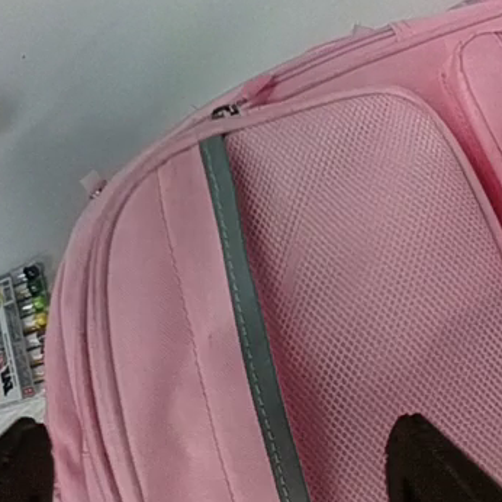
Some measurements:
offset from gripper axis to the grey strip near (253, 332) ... right by 0.8 cm; down by 3.6 cm
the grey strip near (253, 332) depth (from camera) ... 17.5 cm
